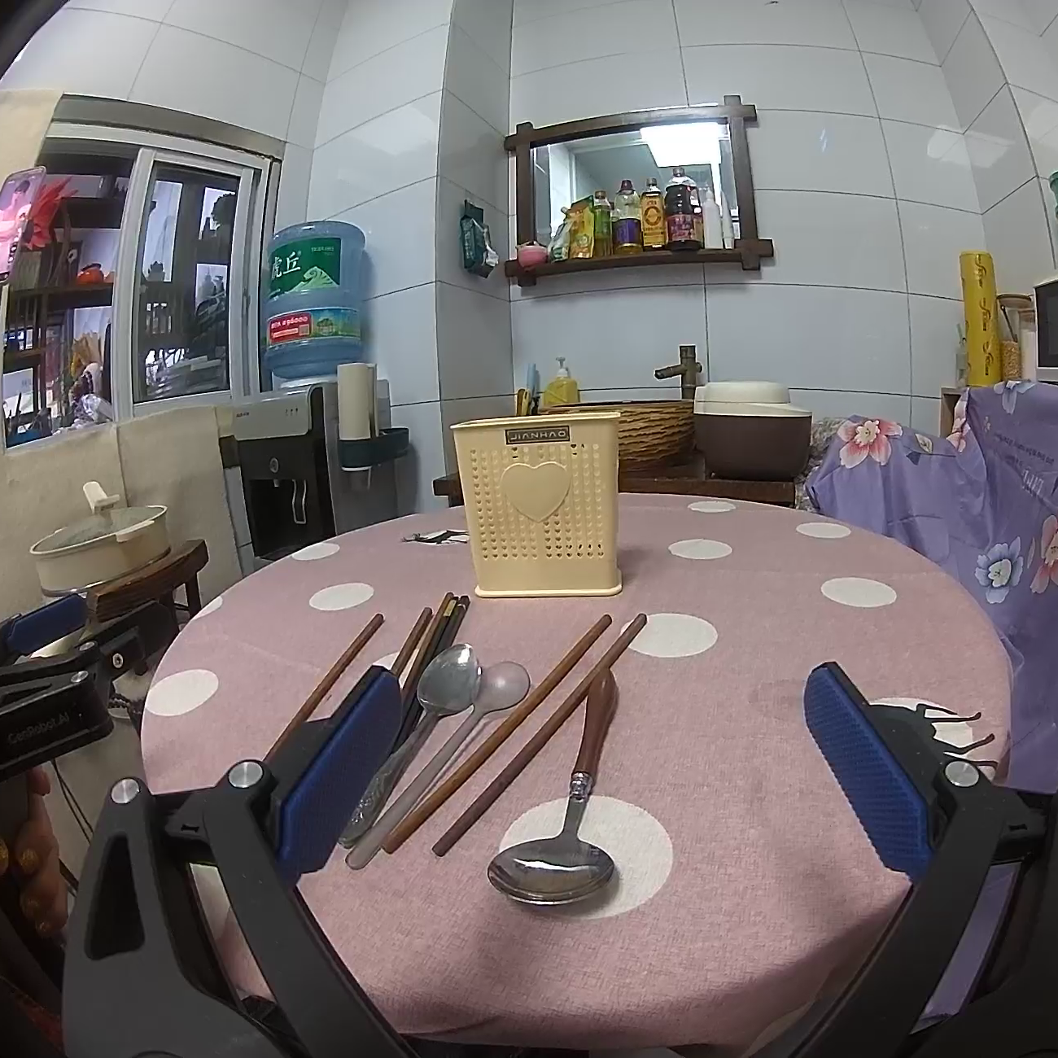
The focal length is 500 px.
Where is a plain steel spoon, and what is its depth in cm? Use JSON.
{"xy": [448, 684], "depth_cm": 28.3}
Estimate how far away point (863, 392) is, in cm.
122.3
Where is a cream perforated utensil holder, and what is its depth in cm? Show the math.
Pixel: (539, 483)
Opposite edges: (465, 506), (617, 503)
Size in the image = √((617 − 465)² + (506 − 503)²) = 152 px
Actual size ≈ 13.0 cm
Depth = focal length × actual size / size in the image = 500 × 13.0 / 152 = 42.8 cm
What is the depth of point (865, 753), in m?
0.077
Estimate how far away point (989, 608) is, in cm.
70.8
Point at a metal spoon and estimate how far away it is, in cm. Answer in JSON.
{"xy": [561, 868], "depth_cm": 14.3}
